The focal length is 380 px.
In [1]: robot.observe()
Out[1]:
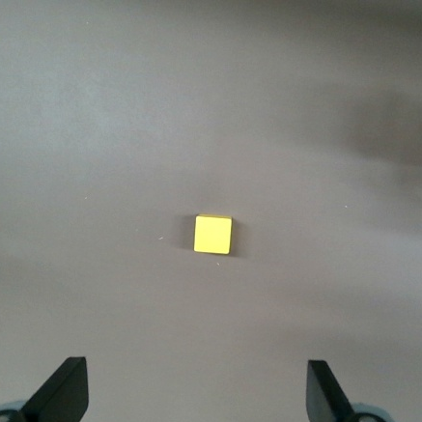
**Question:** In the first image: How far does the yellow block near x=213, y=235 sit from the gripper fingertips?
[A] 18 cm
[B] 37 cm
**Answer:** B

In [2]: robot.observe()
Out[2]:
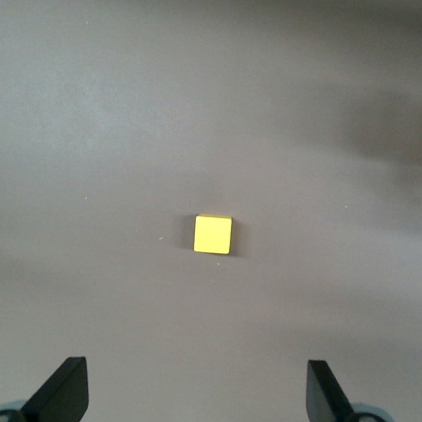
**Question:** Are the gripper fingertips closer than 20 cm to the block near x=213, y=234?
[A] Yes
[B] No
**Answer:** B

